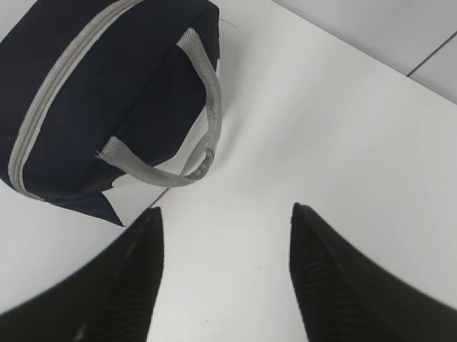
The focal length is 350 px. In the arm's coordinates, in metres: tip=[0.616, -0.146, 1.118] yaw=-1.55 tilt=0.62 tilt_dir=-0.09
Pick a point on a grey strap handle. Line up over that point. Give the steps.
Grey strap handle: pixel (115, 153)
Spot straight below the gripper: (201, 227)
Gap right in the picture ~ -0.070 m
Gap up in the picture ~ 0.055 m
Picture right, in the arm's axes = (cos(yaw), sin(yaw)) = (cos(-1.55), sin(-1.55)) = (0.021, -1.000)
Picture up, in the arm's axes = (-sin(yaw), cos(yaw)) = (1.000, 0.021)
Move = gap right * picture right + gap up * picture up = -0.070 * (0.021, -1.000) + 0.055 * (1.000, 0.021) = (0.054, 0.071) m
Target = tip + move = (0.616, -0.146) + (0.054, 0.071) = (0.670, -0.075) m
Length of the move = sqrt(0.054**2 + 0.071**2) = 0.089 m
Lined up already (within 0.02 m)? 0.089 >= 0.02, so no
